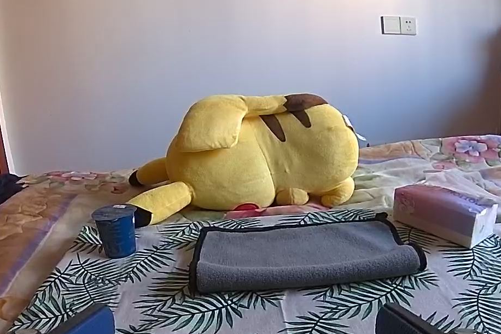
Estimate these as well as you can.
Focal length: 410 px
Prompt: If both were equally far from the lens, would the tissue pack block less of the view behind it than the yellow plush?
Response: yes

Prompt: Which side of the frame, left or right, is free of the blue cup?
Response: right

Prompt: If the box drawn around the blue cup is expanded until it covers the yellow plush too, which vertical edge of the box stays where it was, the right or left one?
Response: left

Prompt: If a crop box centered on the tissue pack were slid until it was centered on the yellow plush, would it slide right or left?
Response: left

